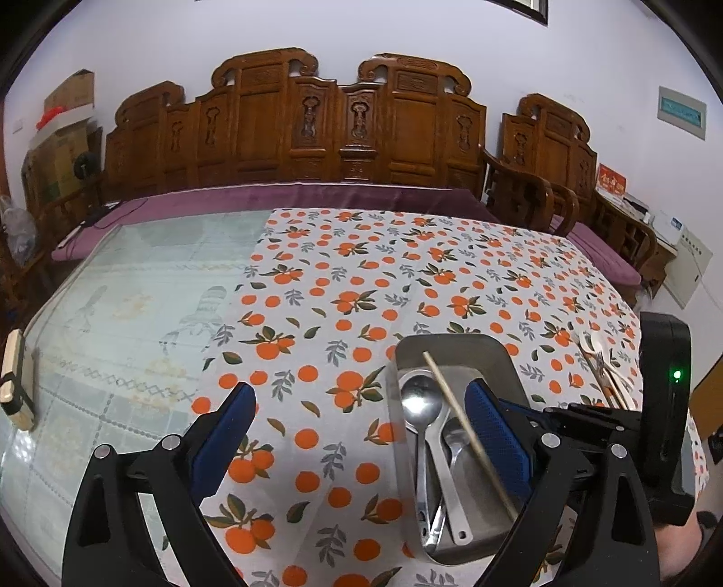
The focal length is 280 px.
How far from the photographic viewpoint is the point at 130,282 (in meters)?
0.383

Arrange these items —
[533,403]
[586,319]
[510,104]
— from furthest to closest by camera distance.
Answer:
1. [510,104]
2. [586,319]
3. [533,403]

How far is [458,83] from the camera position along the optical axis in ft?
2.964

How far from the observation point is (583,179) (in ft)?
3.536

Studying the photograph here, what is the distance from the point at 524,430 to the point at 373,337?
25.9cm

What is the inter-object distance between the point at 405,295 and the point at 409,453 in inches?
8.94

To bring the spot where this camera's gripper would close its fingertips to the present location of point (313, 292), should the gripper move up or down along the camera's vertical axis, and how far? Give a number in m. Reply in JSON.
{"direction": "up", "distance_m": 0.056}

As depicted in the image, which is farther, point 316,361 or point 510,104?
point 510,104

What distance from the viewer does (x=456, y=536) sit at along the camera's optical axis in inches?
6.28

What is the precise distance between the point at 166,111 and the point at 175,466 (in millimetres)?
1625

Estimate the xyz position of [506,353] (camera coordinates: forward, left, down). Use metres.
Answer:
(0.252, -0.147, 0.047)

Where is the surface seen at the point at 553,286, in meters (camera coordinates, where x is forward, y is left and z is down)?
(0.450, -0.377, -0.042)

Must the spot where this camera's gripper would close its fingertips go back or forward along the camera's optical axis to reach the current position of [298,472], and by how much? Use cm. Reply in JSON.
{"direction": "forward", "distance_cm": 7.5}

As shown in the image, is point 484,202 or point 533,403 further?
point 484,202

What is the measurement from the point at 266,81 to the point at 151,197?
807mm

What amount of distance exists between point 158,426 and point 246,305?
198mm

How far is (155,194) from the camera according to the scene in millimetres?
1086

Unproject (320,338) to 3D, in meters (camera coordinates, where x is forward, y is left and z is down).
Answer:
(0.323, 0.048, 0.037)

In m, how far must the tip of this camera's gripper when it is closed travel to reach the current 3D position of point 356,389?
0.153

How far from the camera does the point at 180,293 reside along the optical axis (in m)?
0.370

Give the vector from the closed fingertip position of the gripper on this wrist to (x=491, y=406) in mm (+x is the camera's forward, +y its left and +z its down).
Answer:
(-39, -49, 2)

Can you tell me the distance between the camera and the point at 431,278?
42.9 cm

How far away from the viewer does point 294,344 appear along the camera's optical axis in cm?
31.1

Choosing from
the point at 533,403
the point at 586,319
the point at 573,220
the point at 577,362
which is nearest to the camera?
the point at 533,403

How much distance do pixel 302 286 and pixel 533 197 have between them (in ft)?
2.657

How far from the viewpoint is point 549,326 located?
36.3cm

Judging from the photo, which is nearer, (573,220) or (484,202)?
(573,220)
